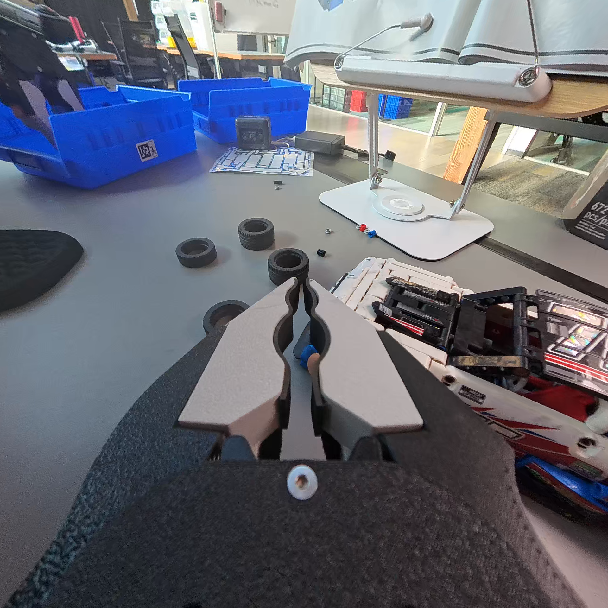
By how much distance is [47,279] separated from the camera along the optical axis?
258 millimetres

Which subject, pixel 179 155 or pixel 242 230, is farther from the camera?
pixel 179 155

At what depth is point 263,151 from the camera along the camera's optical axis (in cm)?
59.1

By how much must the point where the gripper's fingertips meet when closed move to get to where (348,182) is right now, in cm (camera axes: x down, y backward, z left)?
(-21.0, -31.8, -8.2)

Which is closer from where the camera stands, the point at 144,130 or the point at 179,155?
the point at 144,130

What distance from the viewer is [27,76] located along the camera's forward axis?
1.224 feet

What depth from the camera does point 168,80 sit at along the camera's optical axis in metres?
4.162

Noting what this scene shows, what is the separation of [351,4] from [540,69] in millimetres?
211

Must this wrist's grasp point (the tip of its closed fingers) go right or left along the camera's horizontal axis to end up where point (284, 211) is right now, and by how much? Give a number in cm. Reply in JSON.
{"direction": "left", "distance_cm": 3.0}

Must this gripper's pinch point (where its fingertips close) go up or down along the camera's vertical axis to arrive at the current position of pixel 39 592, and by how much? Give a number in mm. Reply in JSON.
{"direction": "down", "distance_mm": 60}

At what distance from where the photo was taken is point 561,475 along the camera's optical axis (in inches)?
5.23

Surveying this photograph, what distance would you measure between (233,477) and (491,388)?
149 millimetres

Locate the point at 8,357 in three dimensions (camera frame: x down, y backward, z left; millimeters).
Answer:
(42, -203, 235)

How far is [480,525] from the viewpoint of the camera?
0.044 m

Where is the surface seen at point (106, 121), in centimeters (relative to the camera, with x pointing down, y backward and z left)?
(-28.8, -40.3, 31.2)

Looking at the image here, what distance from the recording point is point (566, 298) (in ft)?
0.526

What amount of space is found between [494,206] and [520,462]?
16.06 inches

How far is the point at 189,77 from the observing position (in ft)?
9.845

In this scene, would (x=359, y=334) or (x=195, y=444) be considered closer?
(x=195, y=444)

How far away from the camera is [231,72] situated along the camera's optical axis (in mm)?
2846

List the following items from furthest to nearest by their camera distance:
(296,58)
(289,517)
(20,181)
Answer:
(20,181) → (296,58) → (289,517)

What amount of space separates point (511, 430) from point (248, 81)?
981 mm

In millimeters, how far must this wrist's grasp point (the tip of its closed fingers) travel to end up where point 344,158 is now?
525

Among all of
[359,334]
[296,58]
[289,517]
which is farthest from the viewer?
[296,58]

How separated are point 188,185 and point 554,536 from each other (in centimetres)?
56.8

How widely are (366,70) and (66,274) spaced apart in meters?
0.388

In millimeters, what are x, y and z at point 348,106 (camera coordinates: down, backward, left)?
(-3548, -4576, -793)
